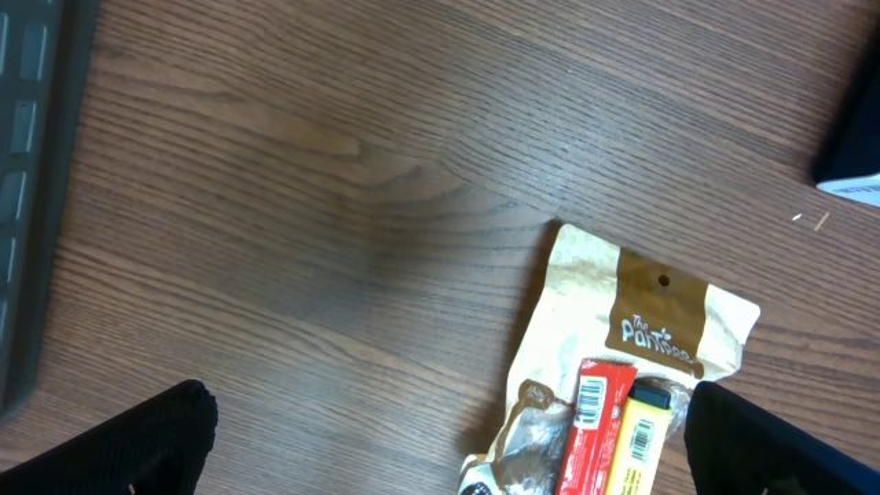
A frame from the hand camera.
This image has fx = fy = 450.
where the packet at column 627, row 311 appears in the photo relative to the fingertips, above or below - Above
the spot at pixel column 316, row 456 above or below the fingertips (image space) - Below
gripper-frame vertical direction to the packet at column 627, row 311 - Down
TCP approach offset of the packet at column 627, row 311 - 15 cm
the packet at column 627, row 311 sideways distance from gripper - Right by 11 cm
